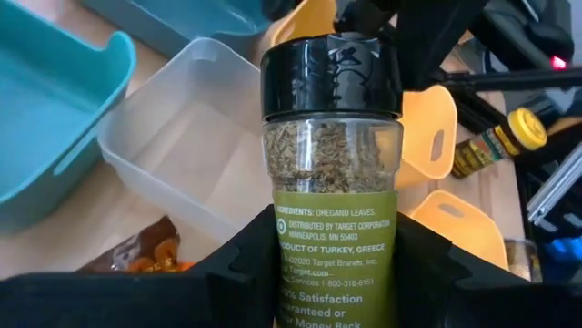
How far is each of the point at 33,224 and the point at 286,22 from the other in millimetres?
241

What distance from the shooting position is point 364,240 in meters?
0.08

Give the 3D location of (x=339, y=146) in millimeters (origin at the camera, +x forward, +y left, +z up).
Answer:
(75, -12, 5)

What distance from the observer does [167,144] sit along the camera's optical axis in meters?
0.25

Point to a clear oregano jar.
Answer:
(332, 182)

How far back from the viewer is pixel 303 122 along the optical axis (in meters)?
0.08

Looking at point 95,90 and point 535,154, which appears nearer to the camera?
point 95,90

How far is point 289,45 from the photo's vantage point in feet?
0.26

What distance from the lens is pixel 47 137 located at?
21.4cm

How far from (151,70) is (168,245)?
0.579 ft

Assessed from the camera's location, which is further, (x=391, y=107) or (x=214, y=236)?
(x=214, y=236)

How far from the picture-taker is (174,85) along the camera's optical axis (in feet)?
0.77

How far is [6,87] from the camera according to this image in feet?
0.71

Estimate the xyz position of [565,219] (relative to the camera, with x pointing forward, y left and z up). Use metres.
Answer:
(0.545, -0.508, -0.097)

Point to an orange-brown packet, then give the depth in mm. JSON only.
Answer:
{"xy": [149, 251], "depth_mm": 180}

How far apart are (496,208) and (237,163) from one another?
38.8cm

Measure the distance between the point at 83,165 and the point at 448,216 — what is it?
334 mm

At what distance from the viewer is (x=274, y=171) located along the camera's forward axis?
0.08m

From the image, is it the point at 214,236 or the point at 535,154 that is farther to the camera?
the point at 535,154
